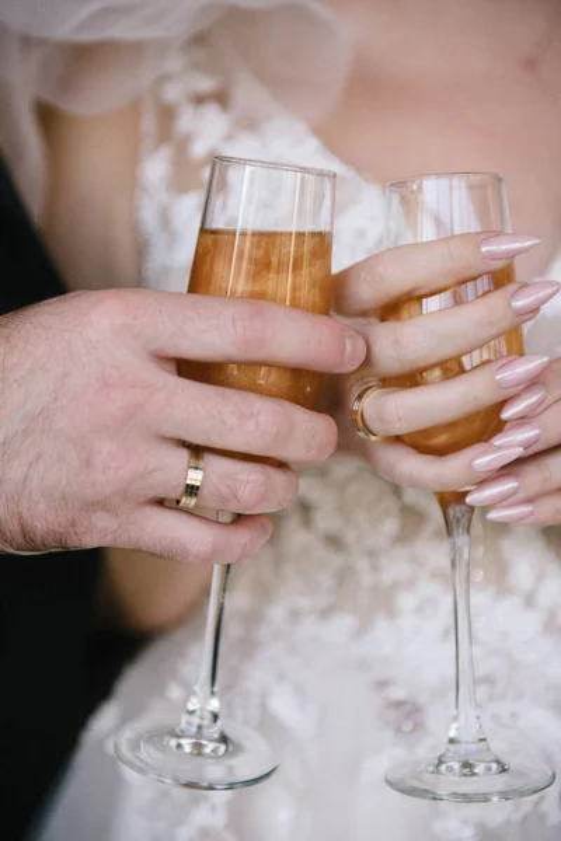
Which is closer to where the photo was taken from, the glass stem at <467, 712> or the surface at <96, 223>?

the glass stem at <467, 712>

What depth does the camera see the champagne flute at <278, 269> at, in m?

about 0.567 metres

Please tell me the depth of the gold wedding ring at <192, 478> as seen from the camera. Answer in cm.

about 56.3 centimetres

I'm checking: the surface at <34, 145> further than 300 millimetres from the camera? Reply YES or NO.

YES

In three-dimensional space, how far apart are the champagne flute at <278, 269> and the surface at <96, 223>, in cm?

about 19.5 centimetres

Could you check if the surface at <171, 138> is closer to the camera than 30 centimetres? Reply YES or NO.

NO

